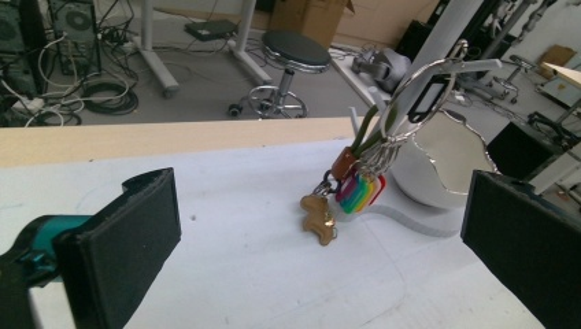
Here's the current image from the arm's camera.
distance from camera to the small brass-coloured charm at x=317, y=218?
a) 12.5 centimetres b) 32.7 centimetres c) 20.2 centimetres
b)
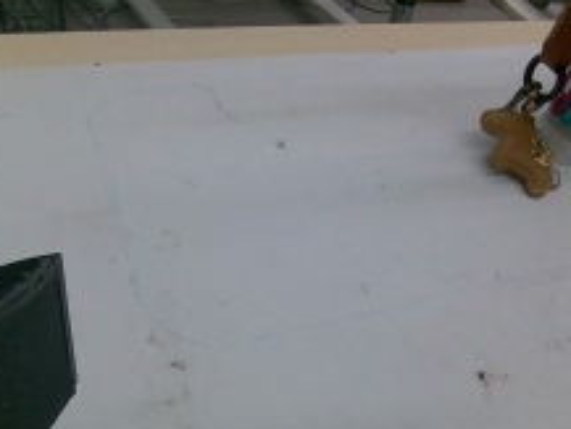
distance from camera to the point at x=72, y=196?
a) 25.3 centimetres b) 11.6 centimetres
a)
